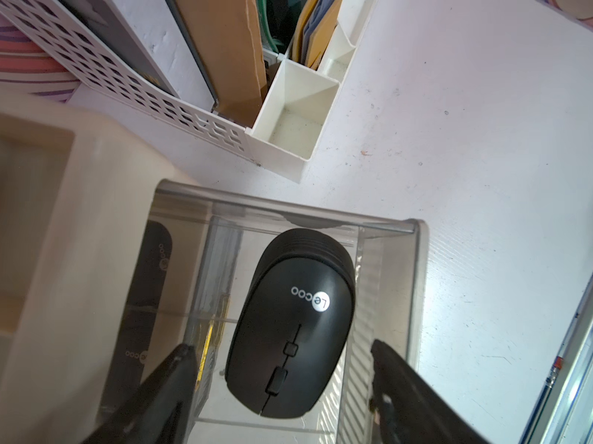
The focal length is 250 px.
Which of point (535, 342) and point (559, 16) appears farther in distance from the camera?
point (559, 16)

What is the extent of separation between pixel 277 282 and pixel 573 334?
428mm

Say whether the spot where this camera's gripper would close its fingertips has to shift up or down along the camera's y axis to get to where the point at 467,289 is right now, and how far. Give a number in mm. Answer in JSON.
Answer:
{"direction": "down", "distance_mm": 31}

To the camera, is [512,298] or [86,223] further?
[512,298]

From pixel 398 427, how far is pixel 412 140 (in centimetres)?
33.3

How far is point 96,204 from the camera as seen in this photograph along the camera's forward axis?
0.069m

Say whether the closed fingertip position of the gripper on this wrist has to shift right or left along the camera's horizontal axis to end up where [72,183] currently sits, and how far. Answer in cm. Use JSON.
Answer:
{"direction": "left", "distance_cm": 5.6}

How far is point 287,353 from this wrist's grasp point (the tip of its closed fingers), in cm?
1.7

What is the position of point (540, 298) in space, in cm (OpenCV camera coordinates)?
(30.4, 9.0, 33.4)

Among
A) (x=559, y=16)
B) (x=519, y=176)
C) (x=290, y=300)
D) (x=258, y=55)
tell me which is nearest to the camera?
(x=290, y=300)

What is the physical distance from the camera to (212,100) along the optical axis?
306mm

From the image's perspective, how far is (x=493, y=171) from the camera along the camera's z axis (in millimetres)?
346

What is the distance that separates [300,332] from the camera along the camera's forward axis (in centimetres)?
11.2

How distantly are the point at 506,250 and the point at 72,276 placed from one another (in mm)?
428

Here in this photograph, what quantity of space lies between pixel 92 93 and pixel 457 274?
1.765 ft

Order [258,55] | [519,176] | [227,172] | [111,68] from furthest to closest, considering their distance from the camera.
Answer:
[519,176]
[227,172]
[111,68]
[258,55]

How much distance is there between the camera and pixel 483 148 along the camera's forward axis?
0.349 metres

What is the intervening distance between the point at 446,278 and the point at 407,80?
25.5cm

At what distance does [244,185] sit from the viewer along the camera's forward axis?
32.2cm

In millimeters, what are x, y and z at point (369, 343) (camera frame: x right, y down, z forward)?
(39, 61, 137)

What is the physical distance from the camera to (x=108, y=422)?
59 millimetres

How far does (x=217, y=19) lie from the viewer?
191 millimetres

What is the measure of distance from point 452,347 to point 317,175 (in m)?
0.260

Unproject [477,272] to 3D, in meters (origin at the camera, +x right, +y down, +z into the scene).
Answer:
(0.228, 0.060, 0.332)

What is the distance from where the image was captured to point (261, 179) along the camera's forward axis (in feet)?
1.069

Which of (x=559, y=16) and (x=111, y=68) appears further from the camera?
(x=559, y=16)

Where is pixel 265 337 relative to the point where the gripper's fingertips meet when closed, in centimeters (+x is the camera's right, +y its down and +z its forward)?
(-0.8, 0.0, 1.6)
